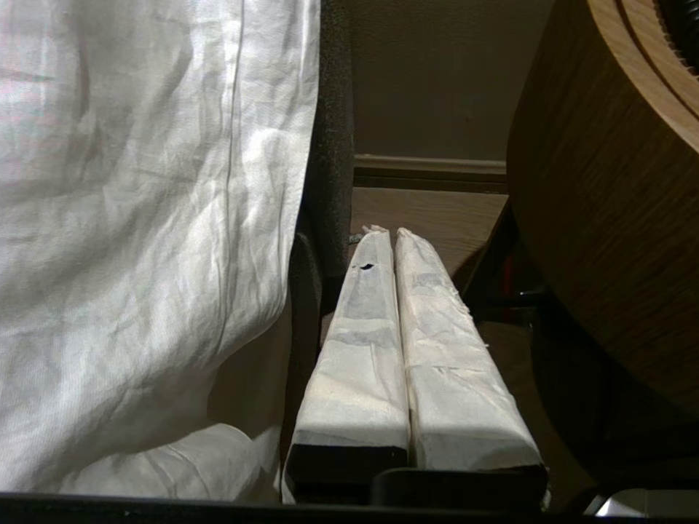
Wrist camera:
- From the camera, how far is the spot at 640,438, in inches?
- 20.6in
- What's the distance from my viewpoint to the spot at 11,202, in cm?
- 13.2cm
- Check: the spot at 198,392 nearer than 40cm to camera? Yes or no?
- yes
